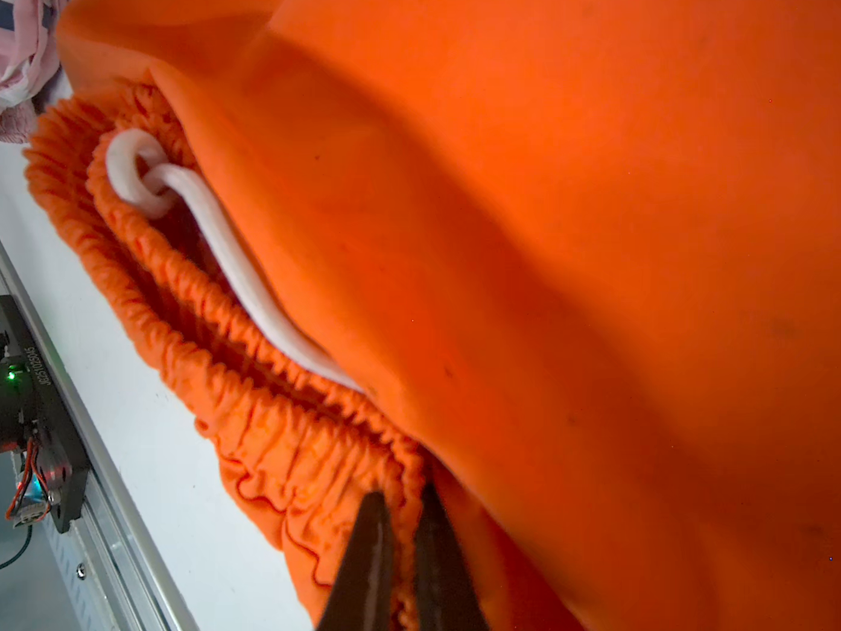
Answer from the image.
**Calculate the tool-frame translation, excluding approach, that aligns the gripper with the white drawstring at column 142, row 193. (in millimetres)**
Move the gripper 58 millimetres to the left and 63 millimetres up.

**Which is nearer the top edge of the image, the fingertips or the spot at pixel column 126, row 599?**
The fingertips are closer to the top edge than the spot at pixel column 126, row 599.

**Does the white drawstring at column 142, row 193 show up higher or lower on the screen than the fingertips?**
The white drawstring at column 142, row 193 is higher in the picture.

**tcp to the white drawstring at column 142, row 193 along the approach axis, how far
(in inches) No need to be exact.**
It's 1 inch.

